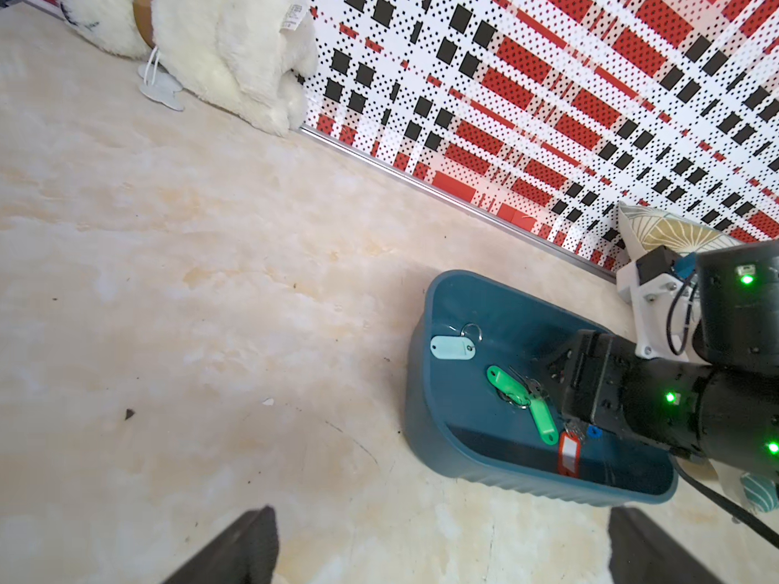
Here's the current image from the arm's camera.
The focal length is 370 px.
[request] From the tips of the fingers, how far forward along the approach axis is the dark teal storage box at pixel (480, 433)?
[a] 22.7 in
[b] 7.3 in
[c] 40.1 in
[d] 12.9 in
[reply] b
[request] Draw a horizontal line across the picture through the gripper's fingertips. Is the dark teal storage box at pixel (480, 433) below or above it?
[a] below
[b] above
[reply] b
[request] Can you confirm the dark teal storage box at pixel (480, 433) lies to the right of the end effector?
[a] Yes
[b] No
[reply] a
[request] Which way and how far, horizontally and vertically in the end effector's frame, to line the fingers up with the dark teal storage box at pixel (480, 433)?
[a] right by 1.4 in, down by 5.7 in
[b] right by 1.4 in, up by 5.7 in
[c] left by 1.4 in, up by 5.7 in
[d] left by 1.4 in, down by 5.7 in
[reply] a
